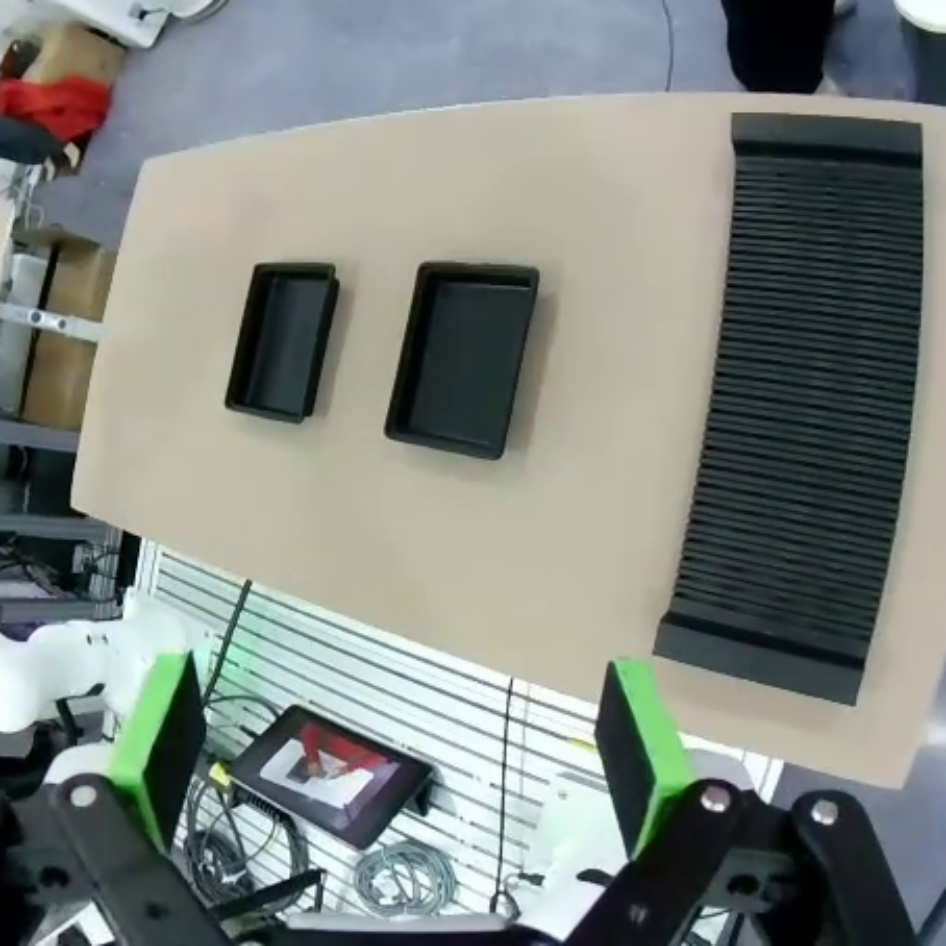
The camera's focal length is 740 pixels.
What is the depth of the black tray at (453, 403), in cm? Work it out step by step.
True size ≈ 12.6 cm
Edge pixels: (402, 341), (518, 365)
Size in pixels = √((518 − 402)² + (365 − 341)²) = 118 px
Depth = focal length × true size ÷ size in pixels = 740 × 12.6 ÷ 118 = 79.0 cm
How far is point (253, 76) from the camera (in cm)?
233.8
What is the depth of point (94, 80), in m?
2.851
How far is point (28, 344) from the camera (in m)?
2.415
